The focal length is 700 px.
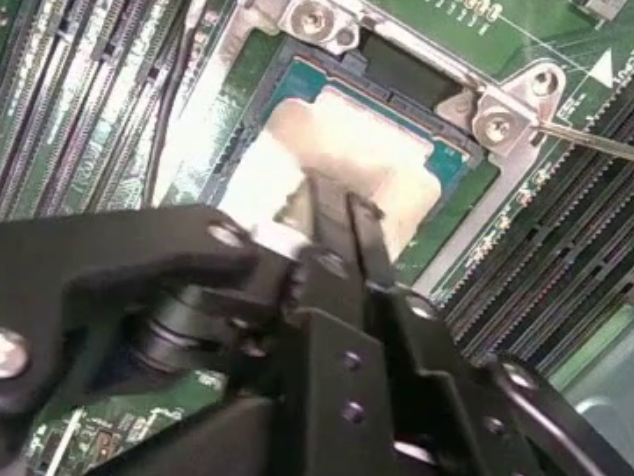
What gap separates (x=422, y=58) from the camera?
0.146 metres

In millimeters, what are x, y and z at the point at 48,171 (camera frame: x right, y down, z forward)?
(-64, -16, 164)

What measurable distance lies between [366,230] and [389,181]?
19 mm

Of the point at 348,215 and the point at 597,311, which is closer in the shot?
the point at 348,215

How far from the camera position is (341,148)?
15.7cm

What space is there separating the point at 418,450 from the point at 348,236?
2.15 inches

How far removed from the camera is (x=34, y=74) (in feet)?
0.500

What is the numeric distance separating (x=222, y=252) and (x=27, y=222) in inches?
1.14

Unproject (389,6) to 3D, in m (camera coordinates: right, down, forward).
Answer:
(0.015, -0.049, 0.150)

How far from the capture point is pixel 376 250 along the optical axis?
0.143 m

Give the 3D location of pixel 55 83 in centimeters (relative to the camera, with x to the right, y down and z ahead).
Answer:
(-5.9, -3.5, 15.4)

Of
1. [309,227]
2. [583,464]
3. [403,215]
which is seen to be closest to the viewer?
[583,464]

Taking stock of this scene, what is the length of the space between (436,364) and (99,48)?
0.099 meters

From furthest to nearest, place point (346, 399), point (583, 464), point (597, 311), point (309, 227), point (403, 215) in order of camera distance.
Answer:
point (597, 311)
point (403, 215)
point (309, 227)
point (583, 464)
point (346, 399)

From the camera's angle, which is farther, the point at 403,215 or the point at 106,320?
the point at 403,215

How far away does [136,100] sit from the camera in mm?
157

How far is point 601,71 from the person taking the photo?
157 mm

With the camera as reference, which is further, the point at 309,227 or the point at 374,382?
the point at 309,227

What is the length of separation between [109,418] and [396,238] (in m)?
0.106

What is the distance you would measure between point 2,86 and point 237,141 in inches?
2.12

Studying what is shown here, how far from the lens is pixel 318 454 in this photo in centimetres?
7.1

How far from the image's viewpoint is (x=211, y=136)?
0.526 feet

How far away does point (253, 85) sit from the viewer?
15.5 cm
